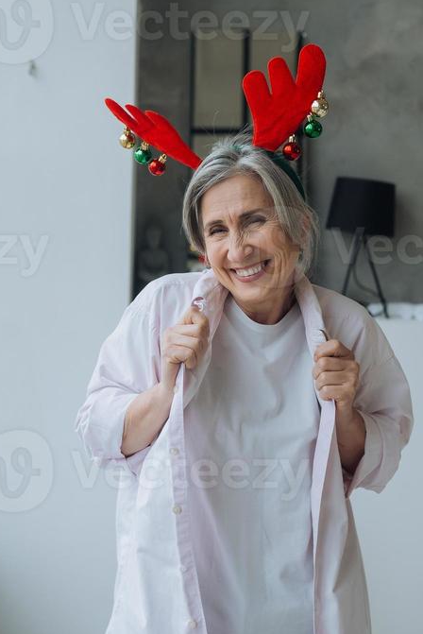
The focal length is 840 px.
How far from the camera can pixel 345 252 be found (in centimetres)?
413

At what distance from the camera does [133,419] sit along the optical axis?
1.65 metres

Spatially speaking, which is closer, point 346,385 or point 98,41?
point 346,385

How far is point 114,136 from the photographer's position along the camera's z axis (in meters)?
2.97

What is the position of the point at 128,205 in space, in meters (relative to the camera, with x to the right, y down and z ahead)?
(-0.30, -0.40, 3.00)

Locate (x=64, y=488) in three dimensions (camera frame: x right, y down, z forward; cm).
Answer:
(-53, 61, 304)

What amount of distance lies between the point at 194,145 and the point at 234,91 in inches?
12.9

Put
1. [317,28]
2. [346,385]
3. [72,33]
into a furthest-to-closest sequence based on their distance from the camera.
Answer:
[317,28]
[72,33]
[346,385]

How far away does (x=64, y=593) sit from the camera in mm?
3093

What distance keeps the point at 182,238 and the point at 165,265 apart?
0.63 ft

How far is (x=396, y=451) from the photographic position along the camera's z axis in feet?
5.69

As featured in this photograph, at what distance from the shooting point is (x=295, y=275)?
1.79 metres

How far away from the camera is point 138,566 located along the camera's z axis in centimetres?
163

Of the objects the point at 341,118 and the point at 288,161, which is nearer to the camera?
the point at 288,161

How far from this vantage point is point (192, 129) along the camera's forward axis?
13.4 feet

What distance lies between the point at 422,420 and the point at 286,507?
73.6 inches

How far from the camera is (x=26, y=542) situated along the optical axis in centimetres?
306

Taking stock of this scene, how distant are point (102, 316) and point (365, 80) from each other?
1.98 m

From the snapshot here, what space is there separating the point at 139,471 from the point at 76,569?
1535mm

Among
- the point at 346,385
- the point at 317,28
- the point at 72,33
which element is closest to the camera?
the point at 346,385

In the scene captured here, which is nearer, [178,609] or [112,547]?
[178,609]

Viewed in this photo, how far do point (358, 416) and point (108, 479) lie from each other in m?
1.59

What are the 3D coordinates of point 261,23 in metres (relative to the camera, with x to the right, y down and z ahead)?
(0.24, -1.44, 4.04)
